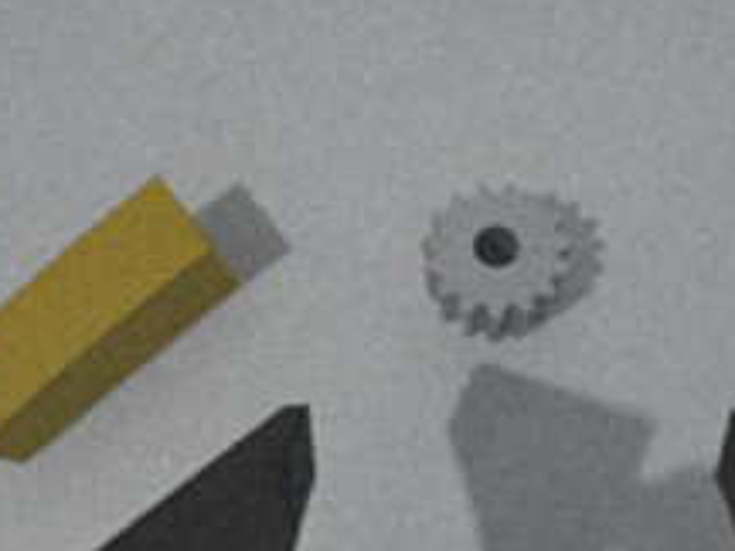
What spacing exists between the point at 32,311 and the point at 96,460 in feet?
0.130

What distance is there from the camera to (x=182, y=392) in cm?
15.3

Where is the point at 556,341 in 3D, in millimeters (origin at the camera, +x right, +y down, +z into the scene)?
(43, 15, 144)

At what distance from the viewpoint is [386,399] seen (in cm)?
14.5

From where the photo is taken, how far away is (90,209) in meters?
0.178

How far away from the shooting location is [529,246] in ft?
0.439

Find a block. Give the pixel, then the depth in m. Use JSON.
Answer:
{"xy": [83, 324], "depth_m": 0.139}

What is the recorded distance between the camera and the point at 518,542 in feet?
0.422

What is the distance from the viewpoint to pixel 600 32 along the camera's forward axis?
17.6 centimetres

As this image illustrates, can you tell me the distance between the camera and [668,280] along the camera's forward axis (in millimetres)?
145

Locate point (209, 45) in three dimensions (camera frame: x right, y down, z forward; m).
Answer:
(-0.051, -0.072, 0.195)

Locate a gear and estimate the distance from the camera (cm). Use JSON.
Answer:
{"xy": [495, 246], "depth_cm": 14.6}

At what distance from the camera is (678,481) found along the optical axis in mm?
127
